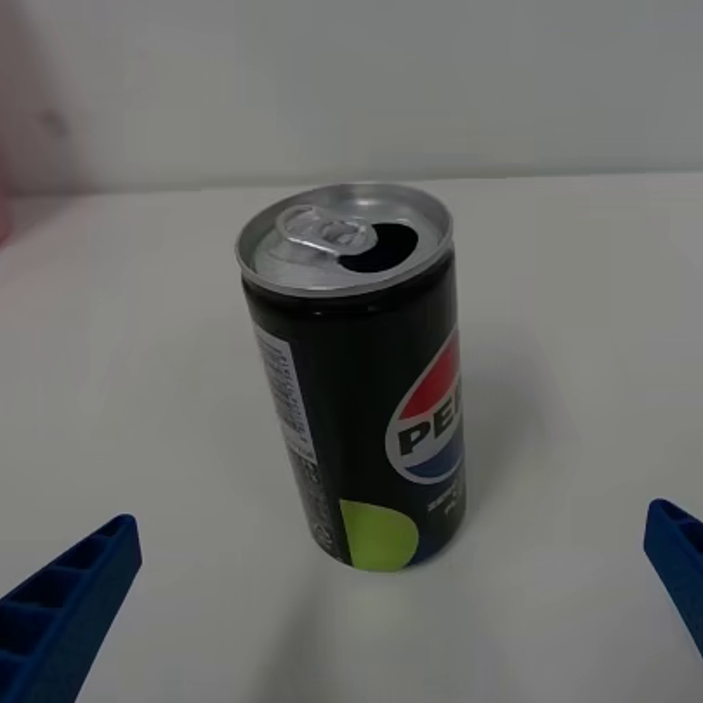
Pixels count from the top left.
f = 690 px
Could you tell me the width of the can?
about 4.8 centimetres
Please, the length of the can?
about 11.1 centimetres
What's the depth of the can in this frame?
about 14.8 centimetres
